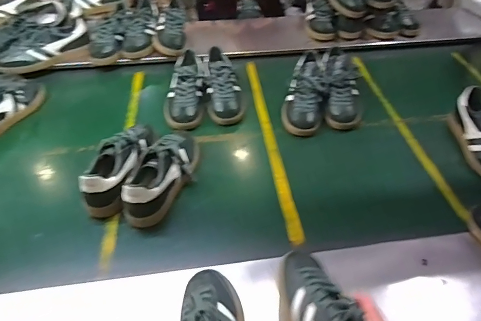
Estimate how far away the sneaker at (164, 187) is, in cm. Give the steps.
Edges: (190, 135), (128, 223)
Physical span parallel to the image plane ≈ 22.5 cm
Span in the image = √((190 - 128)² + (223 - 135)²) = 108 px
Focal length ≈ 370 px
Depth = focal length · physical span / span in the image = 370 · 22.5 / 108 = 77.1 cm
